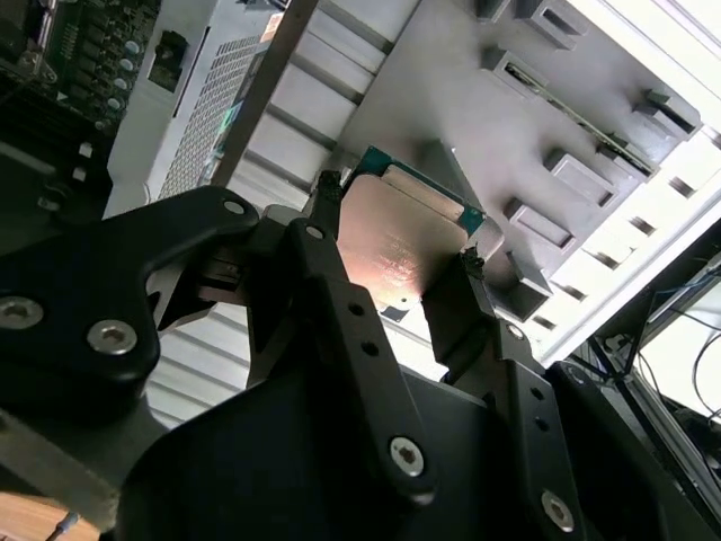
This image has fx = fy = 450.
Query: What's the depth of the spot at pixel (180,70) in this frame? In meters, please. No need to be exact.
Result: 0.16 m
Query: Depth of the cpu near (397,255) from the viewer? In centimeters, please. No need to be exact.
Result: 15 cm
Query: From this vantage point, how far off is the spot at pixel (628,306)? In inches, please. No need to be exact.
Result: 53 in
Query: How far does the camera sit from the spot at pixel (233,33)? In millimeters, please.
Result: 190 mm
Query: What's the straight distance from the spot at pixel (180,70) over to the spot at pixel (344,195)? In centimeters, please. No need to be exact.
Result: 8 cm
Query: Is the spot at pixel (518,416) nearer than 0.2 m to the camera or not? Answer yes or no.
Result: yes
